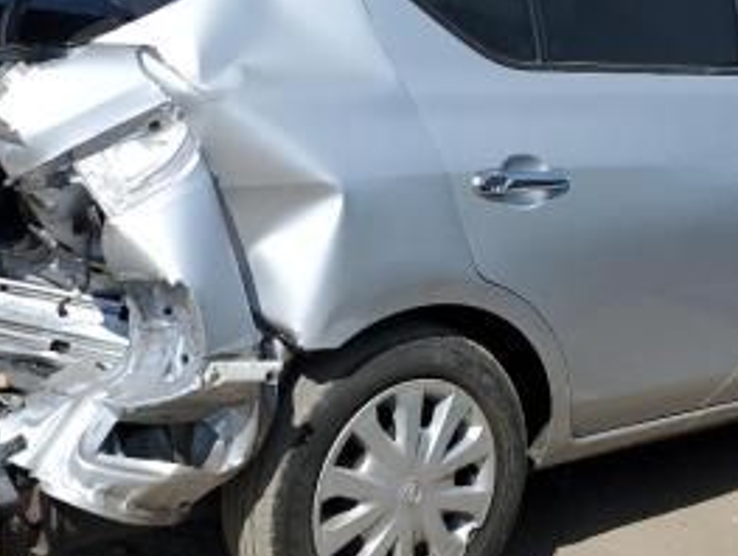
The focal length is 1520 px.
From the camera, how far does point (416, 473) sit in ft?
11.6

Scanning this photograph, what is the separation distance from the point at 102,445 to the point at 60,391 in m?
0.17

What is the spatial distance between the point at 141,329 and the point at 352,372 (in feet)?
1.64

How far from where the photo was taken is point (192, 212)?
9.93 ft

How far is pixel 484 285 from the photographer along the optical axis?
351cm

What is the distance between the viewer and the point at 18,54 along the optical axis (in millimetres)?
3137

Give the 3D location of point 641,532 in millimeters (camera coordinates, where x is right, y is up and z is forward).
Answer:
(791, -738, 4370)

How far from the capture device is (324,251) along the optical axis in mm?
3213

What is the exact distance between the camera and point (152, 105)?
302 cm

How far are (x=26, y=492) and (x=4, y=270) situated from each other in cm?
52

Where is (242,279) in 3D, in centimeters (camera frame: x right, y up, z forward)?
(-26, 0, 312)

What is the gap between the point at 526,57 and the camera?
3650 millimetres

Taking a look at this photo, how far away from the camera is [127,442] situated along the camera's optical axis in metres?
3.16

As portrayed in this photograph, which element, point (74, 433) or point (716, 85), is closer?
point (74, 433)

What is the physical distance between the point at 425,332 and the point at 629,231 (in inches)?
24.4

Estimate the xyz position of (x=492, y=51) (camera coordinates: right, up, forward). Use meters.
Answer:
(0.29, 0.53, 3.60)

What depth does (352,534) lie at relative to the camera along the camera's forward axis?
3.47 metres

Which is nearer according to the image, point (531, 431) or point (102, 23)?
point (102, 23)

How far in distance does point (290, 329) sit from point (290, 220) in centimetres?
23

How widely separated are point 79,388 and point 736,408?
2006mm

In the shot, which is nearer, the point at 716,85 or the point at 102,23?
the point at 102,23
